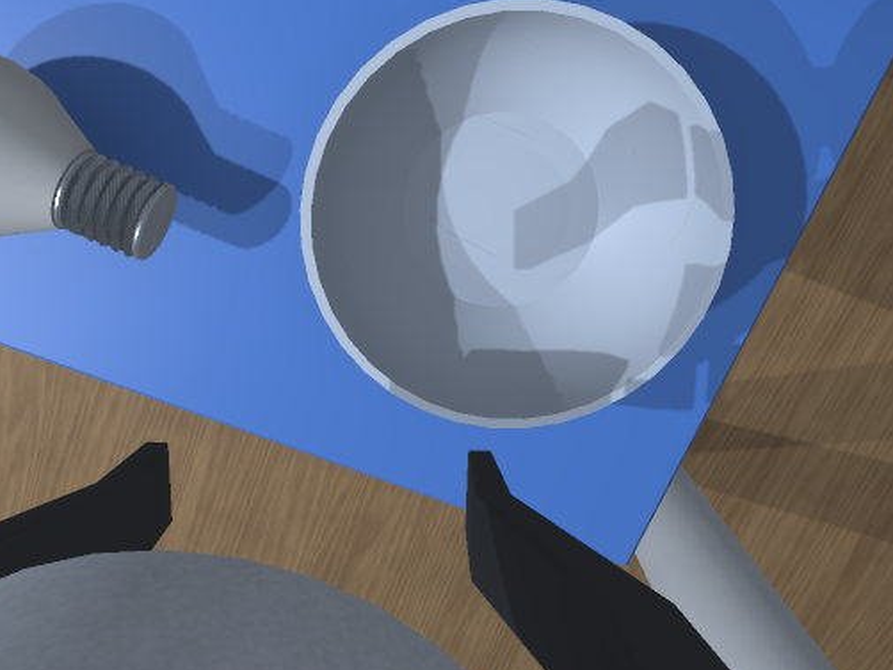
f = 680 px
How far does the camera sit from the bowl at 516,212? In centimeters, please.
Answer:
The bowl at 516,212 sits about 22.7 cm away.
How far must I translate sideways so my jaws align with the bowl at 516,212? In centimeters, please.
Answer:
It's 5.4 cm right.
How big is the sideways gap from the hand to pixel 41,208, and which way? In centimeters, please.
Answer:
For pixel 41,208: 8.6 cm left.
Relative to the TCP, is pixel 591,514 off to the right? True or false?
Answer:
True
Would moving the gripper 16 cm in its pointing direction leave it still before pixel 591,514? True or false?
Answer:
False
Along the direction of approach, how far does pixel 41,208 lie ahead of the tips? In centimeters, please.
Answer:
5.5 cm forward.
